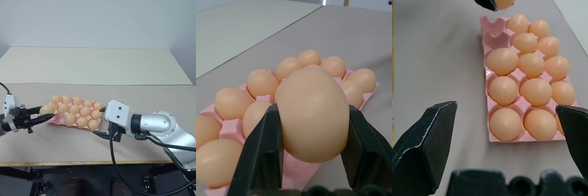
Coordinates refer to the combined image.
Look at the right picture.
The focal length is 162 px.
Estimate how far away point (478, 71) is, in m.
0.260
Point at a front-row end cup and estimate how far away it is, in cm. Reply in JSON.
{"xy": [494, 28], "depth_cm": 30.0}
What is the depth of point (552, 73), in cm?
25.1
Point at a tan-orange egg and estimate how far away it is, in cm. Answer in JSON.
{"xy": [506, 124], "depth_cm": 18.2}
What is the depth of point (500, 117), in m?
0.186
